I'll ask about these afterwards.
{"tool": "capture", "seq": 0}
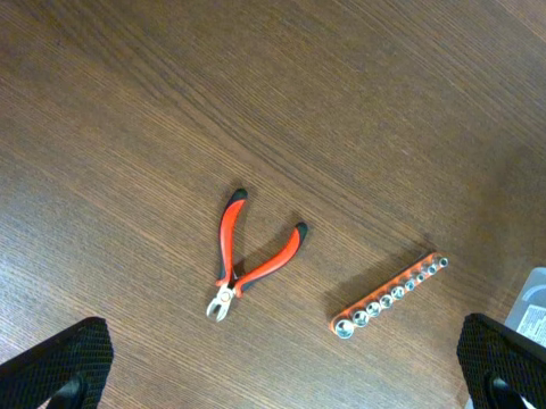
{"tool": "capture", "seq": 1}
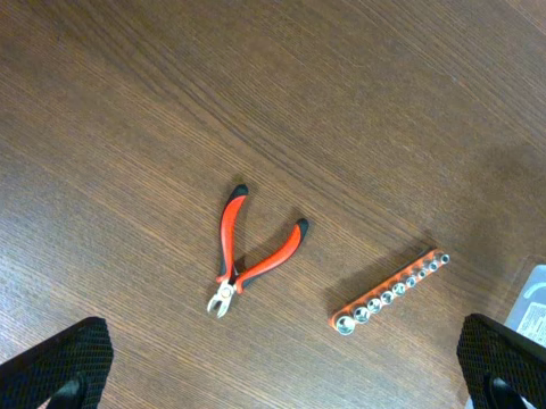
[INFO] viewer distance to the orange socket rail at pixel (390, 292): 32.1 centimeters
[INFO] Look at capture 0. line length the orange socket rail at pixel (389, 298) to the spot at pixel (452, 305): 7.1 centimeters
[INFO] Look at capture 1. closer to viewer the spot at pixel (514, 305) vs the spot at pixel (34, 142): the spot at pixel (34, 142)
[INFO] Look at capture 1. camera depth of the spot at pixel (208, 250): 31.3 centimeters
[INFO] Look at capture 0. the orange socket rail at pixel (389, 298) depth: 32.0 centimeters
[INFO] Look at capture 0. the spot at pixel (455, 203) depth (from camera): 34.5 centimeters
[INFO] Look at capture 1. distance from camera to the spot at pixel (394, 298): 33.1 centimeters
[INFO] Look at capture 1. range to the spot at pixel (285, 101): 32.6 centimeters
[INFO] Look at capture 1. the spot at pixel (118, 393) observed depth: 30.1 centimeters
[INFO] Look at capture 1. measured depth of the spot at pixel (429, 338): 33.5 centimeters
